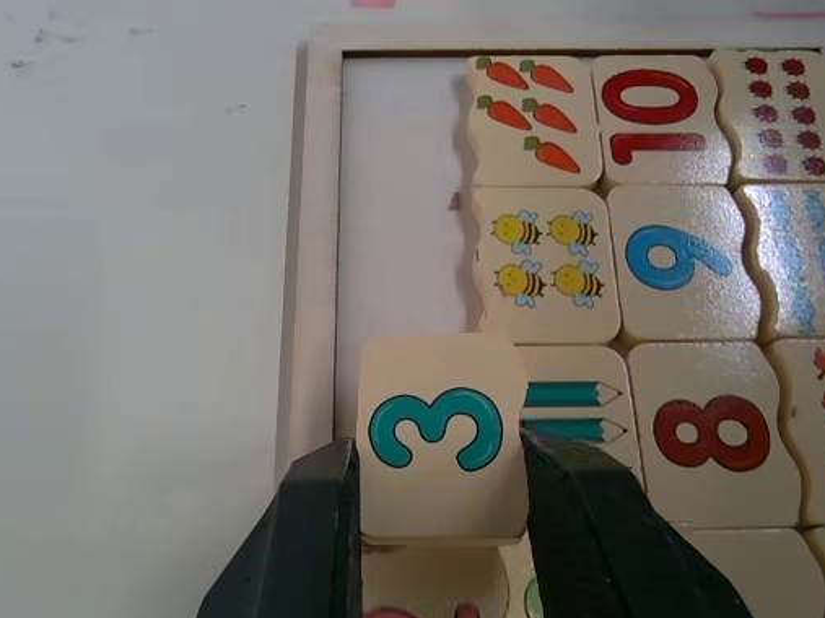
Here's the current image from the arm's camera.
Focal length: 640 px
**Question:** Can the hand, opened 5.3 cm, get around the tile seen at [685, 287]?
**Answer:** yes

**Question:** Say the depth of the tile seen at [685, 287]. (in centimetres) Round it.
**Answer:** about 13 cm

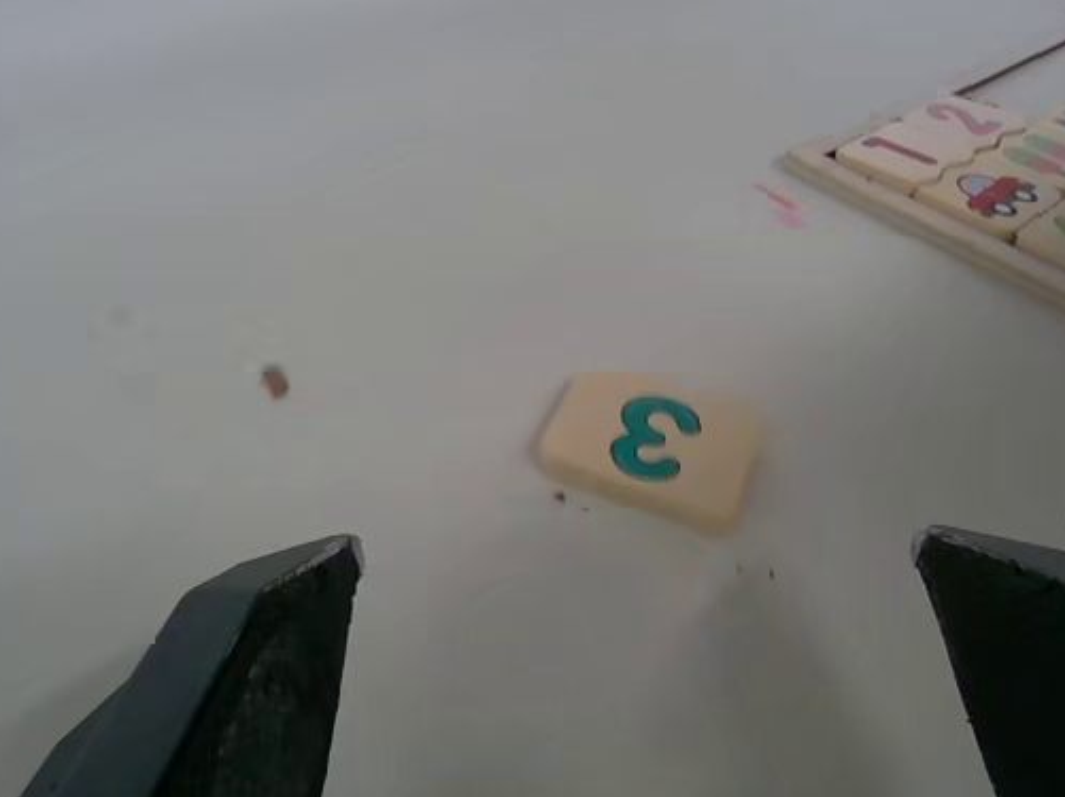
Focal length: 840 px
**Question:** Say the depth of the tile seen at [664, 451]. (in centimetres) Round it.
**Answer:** about 15 cm

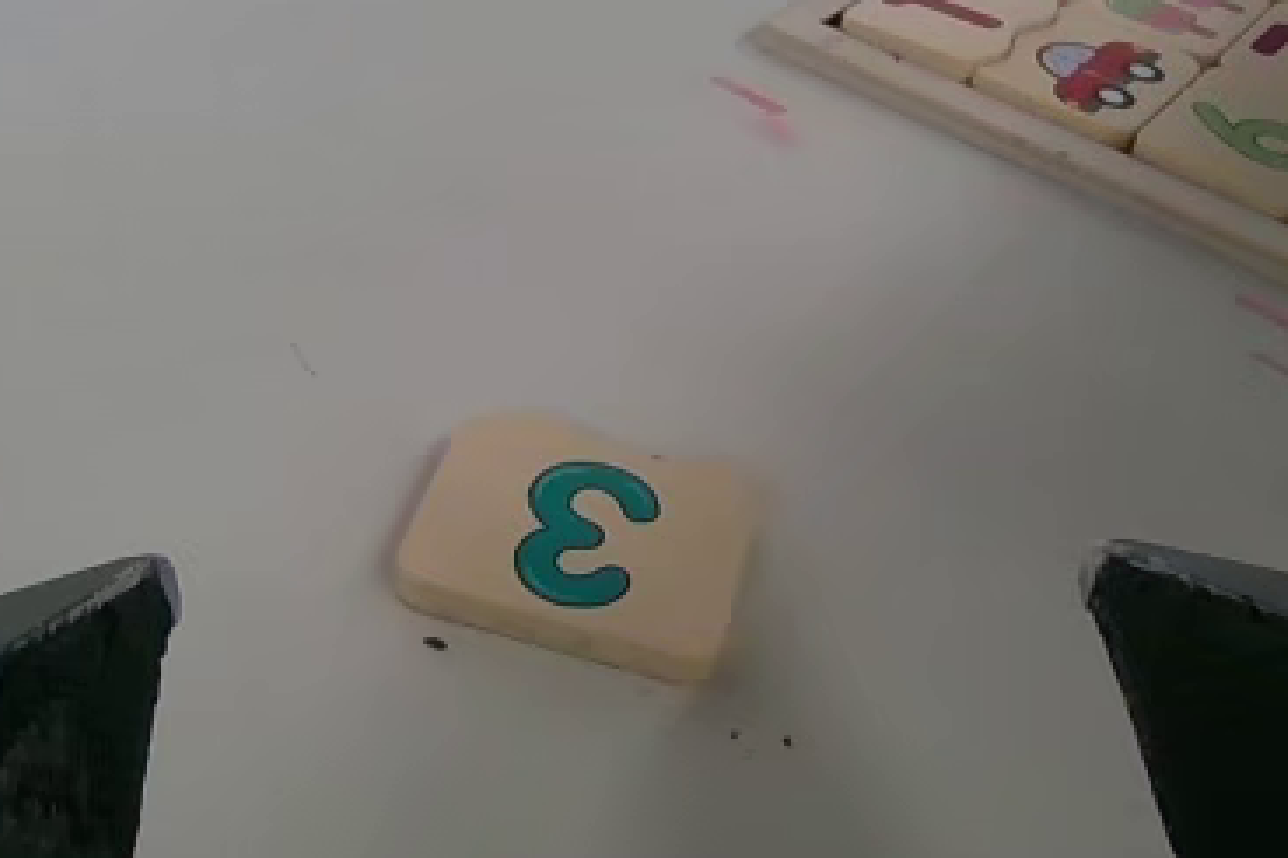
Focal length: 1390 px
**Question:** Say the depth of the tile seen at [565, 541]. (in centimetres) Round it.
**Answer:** about 15 cm

